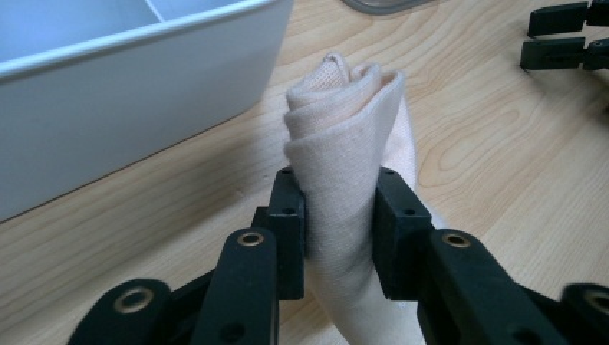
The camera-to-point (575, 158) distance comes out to 9 inches.
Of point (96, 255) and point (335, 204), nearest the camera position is point (335, 204).
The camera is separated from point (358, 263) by 4 inches.
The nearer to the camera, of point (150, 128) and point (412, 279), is point (412, 279).
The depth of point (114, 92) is 4 inches.
